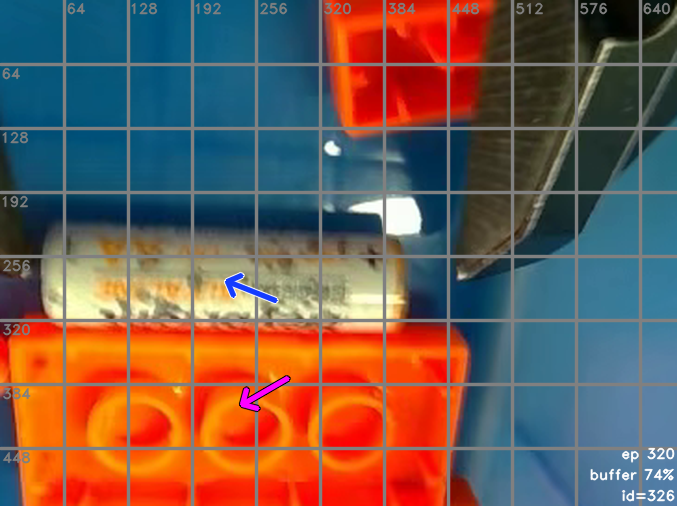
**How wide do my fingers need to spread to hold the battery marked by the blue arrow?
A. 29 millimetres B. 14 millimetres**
B

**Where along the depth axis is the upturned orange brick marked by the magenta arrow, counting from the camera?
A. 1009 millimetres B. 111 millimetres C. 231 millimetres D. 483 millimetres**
B

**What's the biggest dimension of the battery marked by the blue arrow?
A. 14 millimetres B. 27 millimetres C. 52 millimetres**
C

